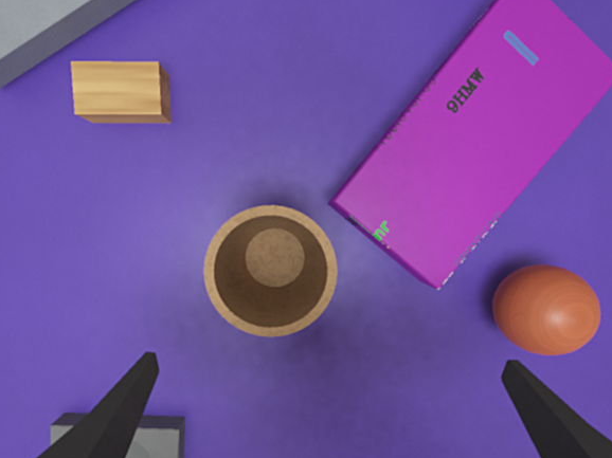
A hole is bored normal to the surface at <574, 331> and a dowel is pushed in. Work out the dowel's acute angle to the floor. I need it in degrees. approx. 78°
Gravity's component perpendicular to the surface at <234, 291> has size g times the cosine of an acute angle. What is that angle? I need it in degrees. approx. 85°
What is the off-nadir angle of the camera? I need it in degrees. approx. 3°
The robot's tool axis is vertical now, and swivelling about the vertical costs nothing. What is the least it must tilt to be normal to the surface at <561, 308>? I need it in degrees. approx. 23°
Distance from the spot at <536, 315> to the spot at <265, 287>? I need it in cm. approx. 12.3 cm
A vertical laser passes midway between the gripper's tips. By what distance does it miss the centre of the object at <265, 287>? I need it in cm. approx. 3.3 cm
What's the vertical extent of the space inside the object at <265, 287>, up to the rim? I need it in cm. approx. 5.1 cm
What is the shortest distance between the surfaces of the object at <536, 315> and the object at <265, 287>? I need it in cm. approx. 8.5 cm
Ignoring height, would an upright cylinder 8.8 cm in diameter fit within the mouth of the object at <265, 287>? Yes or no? no
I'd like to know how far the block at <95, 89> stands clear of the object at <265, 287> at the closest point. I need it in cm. approx. 6.1 cm
